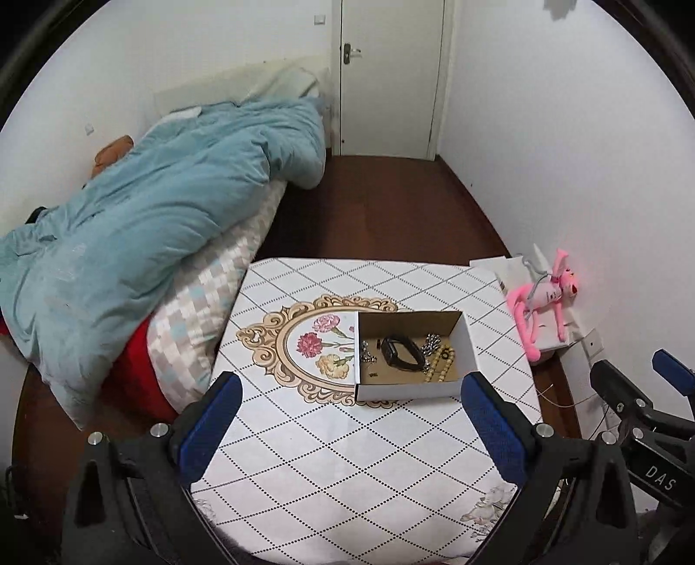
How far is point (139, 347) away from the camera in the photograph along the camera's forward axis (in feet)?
1.19

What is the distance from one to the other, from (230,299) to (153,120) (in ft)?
7.86

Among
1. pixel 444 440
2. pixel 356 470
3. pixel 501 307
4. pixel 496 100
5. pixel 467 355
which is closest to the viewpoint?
pixel 356 470

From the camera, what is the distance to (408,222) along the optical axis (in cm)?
146.7

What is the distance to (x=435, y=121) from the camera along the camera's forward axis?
184.2cm

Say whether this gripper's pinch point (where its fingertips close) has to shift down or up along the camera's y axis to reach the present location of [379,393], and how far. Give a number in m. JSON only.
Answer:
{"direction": "down", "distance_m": 0.103}

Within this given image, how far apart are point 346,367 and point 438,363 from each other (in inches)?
6.09

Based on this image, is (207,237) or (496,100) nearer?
(207,237)

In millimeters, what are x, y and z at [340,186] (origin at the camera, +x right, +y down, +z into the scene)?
(-64, -748, 1726)

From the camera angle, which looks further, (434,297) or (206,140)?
(206,140)

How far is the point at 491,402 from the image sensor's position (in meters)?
0.08

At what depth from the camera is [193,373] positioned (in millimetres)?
397

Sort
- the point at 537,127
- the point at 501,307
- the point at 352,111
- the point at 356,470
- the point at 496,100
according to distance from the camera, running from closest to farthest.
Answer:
1. the point at 356,470
2. the point at 501,307
3. the point at 537,127
4. the point at 496,100
5. the point at 352,111

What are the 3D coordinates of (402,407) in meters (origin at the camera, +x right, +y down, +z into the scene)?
(0.079, 0.169, 0.374)

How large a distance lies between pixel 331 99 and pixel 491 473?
7.593ft

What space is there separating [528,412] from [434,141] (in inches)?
91.04

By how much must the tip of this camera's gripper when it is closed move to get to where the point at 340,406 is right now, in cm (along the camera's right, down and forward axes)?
(-1.4, 13.1, 24.3)

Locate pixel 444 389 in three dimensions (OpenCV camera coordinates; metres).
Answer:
(0.135, 0.136, 0.351)

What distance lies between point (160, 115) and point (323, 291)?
2.51m

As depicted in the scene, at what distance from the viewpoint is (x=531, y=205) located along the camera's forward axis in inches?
37.36

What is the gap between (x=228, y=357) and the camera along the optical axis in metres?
0.42

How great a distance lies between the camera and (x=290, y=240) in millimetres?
1329

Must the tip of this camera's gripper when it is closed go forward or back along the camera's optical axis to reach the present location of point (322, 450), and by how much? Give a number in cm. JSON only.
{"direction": "forward", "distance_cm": 19.9}

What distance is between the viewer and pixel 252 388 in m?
0.39

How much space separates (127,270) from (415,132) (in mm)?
2305

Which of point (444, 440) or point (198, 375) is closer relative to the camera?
point (444, 440)

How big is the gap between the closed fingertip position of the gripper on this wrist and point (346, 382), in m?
0.29
